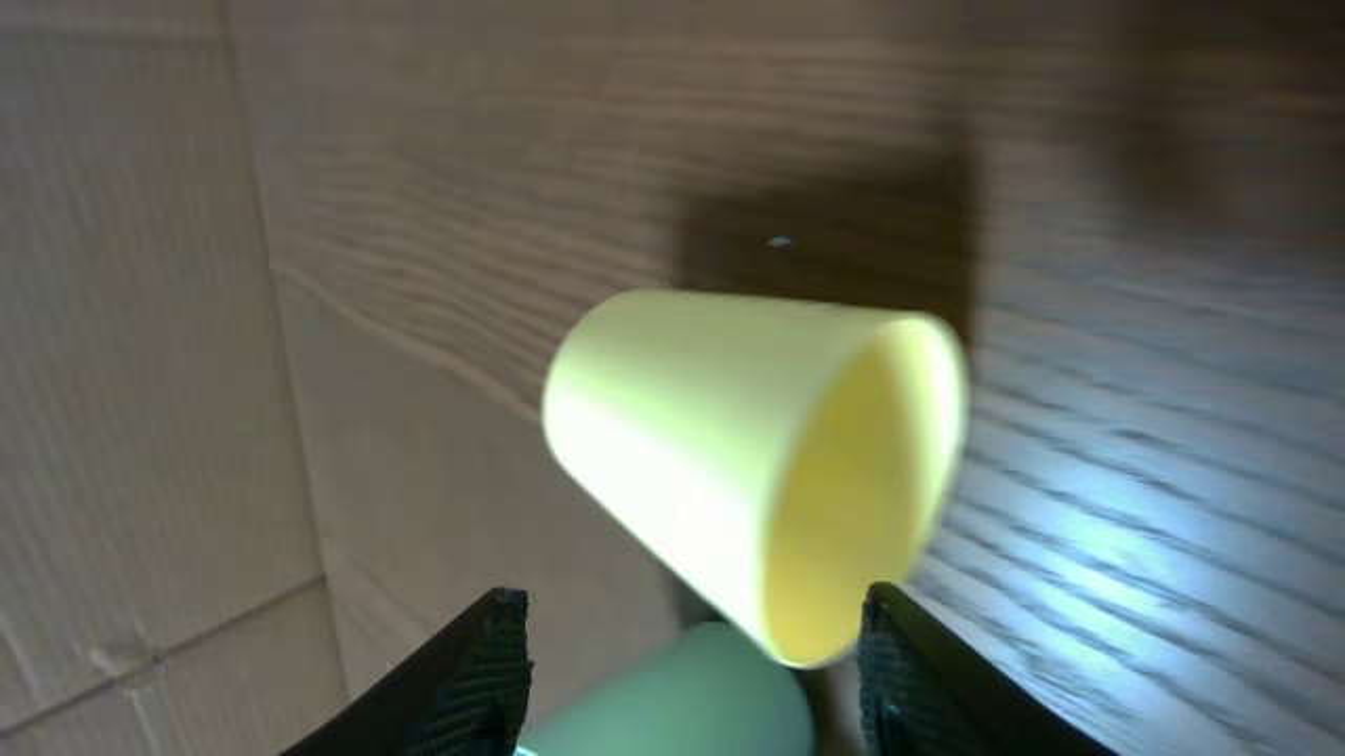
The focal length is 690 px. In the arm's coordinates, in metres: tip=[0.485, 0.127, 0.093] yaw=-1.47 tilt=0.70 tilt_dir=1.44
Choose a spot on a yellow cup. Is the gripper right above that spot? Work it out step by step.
Yellow cup: at (753, 418)
Where the gripper would land: (781, 537)
Gap right in the picture ≈ -0.011 m
Gap up in the picture ≈ 0.016 m
Picture right, in the arm's axes = (cos(yaw), sin(yaw)) = (cos(-1.47), sin(-1.47)) = (0.101, -0.995)
Picture up, in the arm's axes = (-sin(yaw), cos(yaw)) = (0.995, 0.101)
Move = gap right × picture right + gap up × picture up = -0.011 × (0.101, -0.995) + 0.016 × (0.995, 0.101) = (0.015, 0.013) m
Target = tip + move = (0.485, 0.127) + (0.015, 0.013) = (0.500, 0.140) m
Distance to move = √(0.015² + 0.013²) = 0.01985 m
Lined up (within 0.02 m)? 0.01985 < 0.02, so yes
